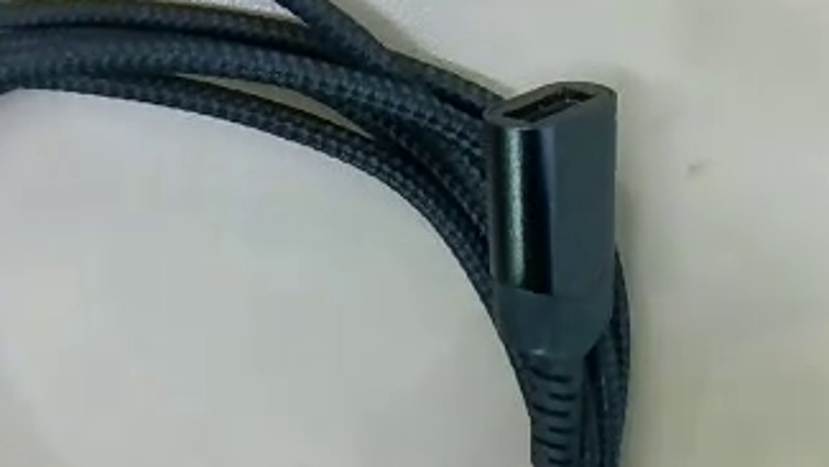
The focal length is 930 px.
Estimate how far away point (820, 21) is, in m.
0.12
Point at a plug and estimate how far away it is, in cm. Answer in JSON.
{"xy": [552, 192], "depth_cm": 10.3}
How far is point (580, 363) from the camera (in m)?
0.12
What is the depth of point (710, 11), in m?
0.12
